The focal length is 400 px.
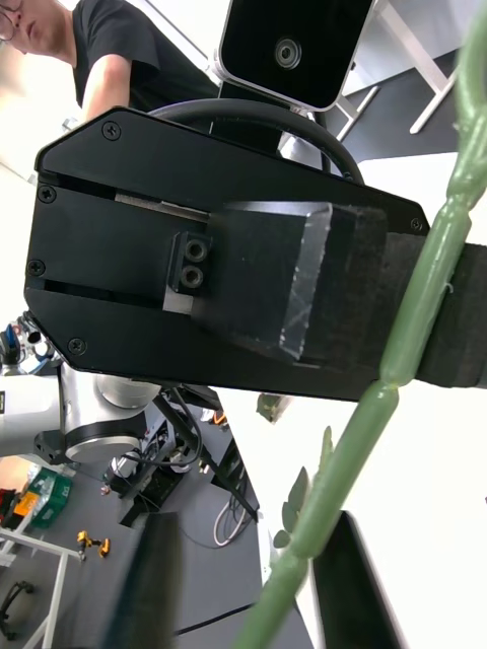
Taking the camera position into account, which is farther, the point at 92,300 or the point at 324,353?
the point at 92,300

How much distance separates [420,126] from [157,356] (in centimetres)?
287.2

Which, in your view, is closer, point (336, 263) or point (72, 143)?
point (336, 263)

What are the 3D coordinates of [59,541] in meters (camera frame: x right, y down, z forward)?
(-1.714, 2.061, 3.777)

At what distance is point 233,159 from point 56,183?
4.8 cm

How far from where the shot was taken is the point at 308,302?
0.218 ft

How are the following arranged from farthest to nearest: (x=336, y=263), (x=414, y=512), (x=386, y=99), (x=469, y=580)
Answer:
1. (x=386, y=99)
2. (x=414, y=512)
3. (x=469, y=580)
4. (x=336, y=263)

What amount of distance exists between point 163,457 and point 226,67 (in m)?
2.591

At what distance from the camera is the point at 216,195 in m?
0.109

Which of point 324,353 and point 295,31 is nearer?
point 324,353

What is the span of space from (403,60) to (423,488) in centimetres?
342.9

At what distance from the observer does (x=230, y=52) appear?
0.396ft

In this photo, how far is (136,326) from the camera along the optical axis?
0.109 metres

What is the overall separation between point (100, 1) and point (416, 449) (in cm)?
107.7

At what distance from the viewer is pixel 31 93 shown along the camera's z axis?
385.2cm

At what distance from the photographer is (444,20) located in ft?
7.872

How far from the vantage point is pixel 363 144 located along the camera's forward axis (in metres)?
3.016

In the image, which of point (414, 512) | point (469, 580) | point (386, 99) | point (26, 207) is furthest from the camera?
point (26, 207)

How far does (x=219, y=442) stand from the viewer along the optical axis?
2098mm

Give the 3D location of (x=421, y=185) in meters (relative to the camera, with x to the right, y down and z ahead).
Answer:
(0.368, -0.284, 0.796)

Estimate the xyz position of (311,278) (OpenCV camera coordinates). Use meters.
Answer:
(0.012, -0.008, 0.066)

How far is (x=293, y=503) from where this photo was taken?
607 mm

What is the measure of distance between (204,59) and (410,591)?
475.5cm
